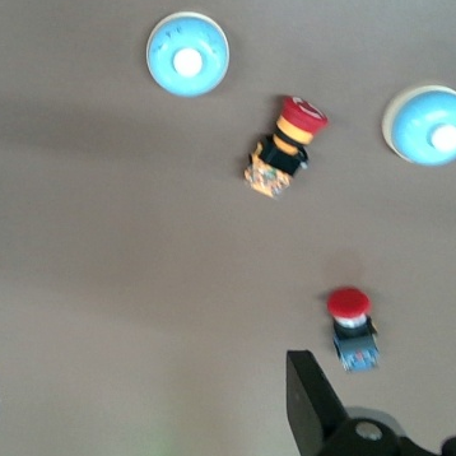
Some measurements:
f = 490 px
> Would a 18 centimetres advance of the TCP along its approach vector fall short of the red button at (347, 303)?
Yep
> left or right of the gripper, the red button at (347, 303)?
Right
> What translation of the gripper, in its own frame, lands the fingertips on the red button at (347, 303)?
Right by 17.4 centimetres; down by 8.6 centimetres; forward by 28.1 centimetres
